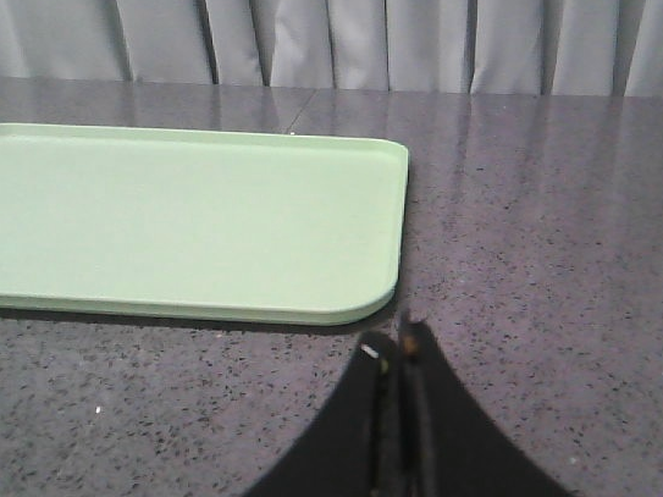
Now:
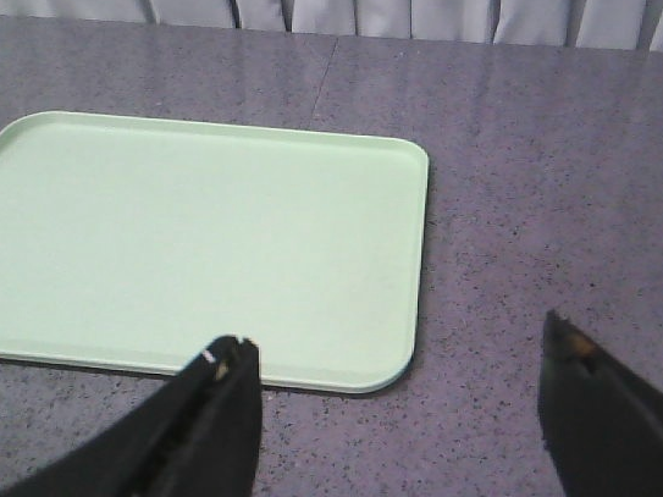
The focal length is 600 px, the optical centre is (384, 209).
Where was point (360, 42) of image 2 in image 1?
[339, 93]
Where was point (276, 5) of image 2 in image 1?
[254, 60]
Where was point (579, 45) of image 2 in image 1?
[555, 93]
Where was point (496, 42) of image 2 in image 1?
[473, 91]
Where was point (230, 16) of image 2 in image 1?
[208, 71]
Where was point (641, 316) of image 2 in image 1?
[659, 266]
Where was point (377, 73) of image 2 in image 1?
[355, 109]
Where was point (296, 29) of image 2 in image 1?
[274, 83]
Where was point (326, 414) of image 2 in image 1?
[289, 349]
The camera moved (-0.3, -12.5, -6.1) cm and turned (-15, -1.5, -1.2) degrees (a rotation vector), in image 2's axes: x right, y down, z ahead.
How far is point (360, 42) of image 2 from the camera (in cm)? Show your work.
In image 1: (339, 93)
Lens distortion: small
Without the rotation = (339, 93) rotated by (15, 1.5, 1.2) degrees = (356, -83)
Parallax in y = -83 - 42 = -125 px
Pixels from centre = -83 - 209 = -292 px
Depth = (focal length × move down - pixels from centre × move ahead) / parallax = (600 × (-12.5) - (-292) × (-6.1)) / (-125) = (-7500 - 1781.2) / (-125) = -9281.2 / (-125) = 74.2 cm
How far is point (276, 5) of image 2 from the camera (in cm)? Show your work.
In image 1: (254, 60)
Lens distortion: small
Without the rotation = (254, 60) rotated by (15, 1.5, 1.2) degrees = (262, -124)
Parallax in y = -124 - 5 = -129 px
Pixels from centre = -124 - 209 = -333 px
Depth = (focal length × move down - pixels from centre × move ahead) / parallax = (600 × (-12.5) - (-333) × (-6.1)) / (-129) = (-7500 - 2031.3) / (-129) = -9531.3 / (-129) = 73.9 cm
